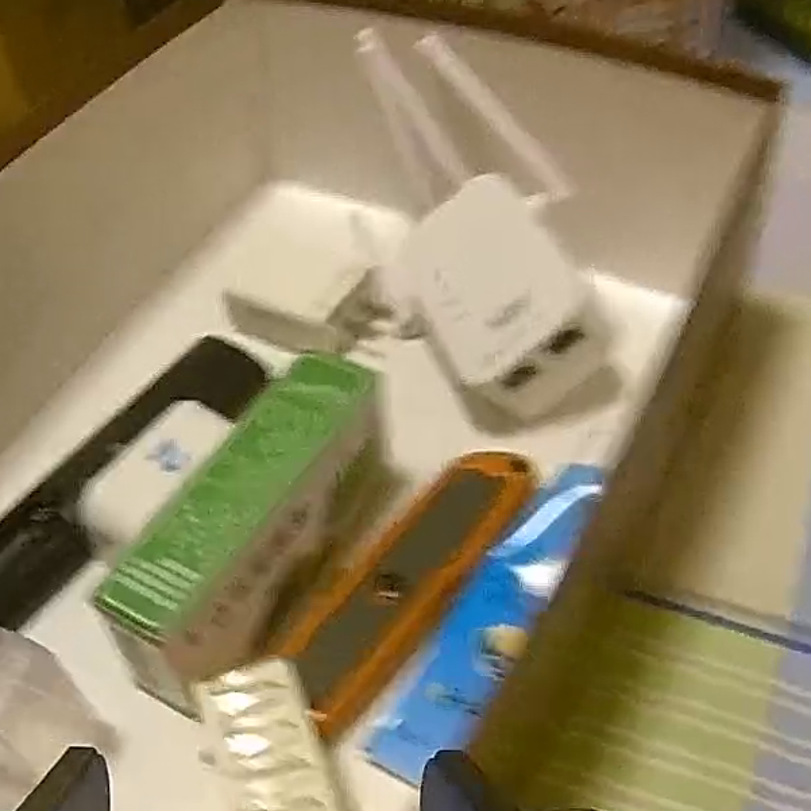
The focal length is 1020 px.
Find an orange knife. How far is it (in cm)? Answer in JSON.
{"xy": [404, 580], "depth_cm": 32.2}
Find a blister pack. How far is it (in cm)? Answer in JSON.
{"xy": [281, 799], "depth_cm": 26.9}
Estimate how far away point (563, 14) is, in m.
0.472
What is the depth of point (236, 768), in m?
0.271
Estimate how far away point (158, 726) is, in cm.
32.5
